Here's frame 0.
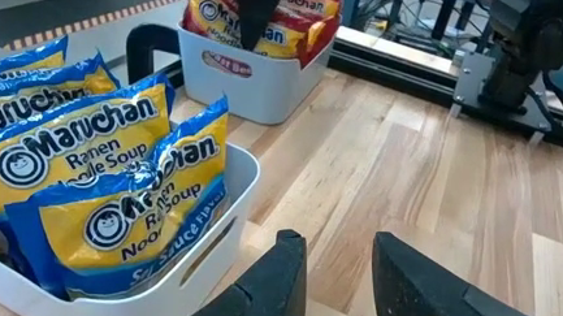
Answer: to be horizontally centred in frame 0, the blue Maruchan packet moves right.
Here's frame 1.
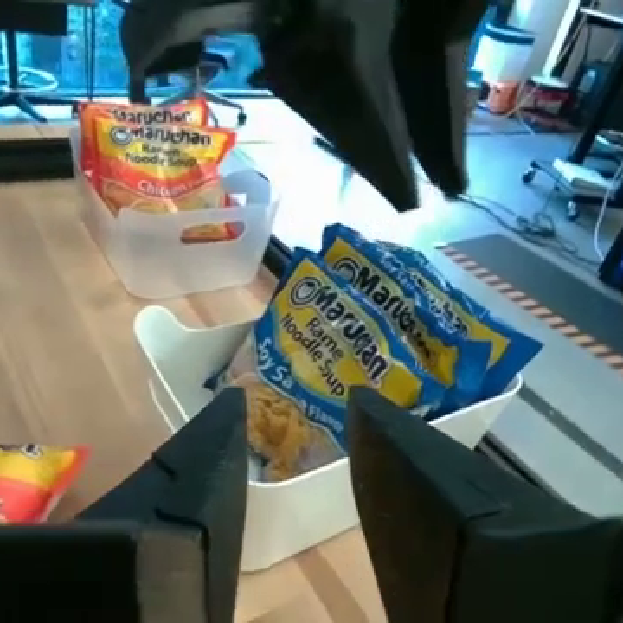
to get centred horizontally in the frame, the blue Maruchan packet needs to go left.
